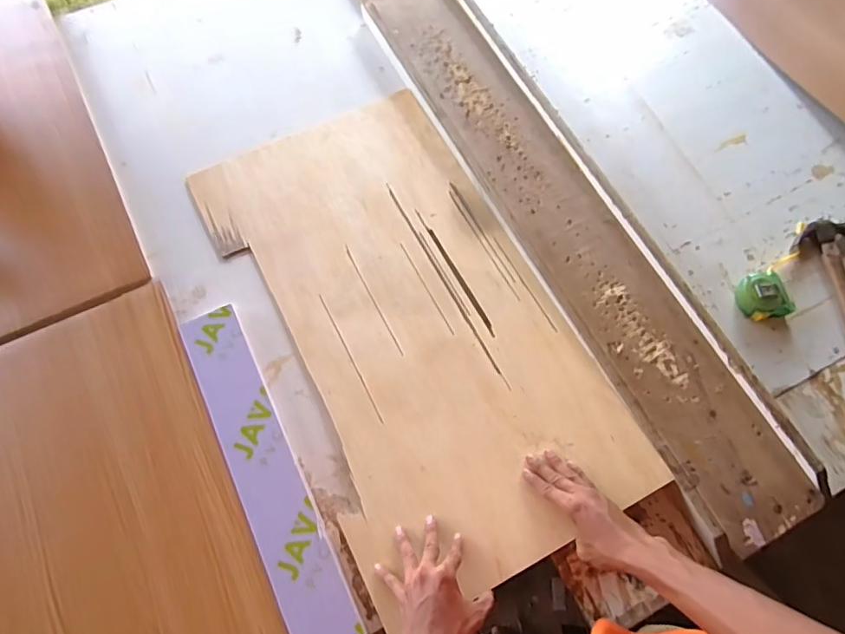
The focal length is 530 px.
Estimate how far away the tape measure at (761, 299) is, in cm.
79.6
